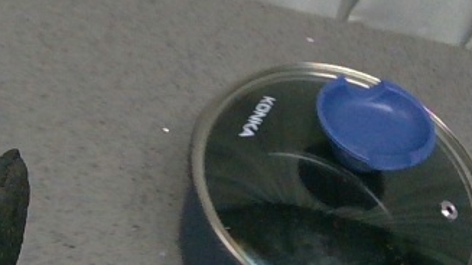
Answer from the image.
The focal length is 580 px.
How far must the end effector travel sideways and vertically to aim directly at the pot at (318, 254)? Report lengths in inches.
right 1.7 inches, down 5.9 inches
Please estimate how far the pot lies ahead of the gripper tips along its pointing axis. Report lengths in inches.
4.7 inches
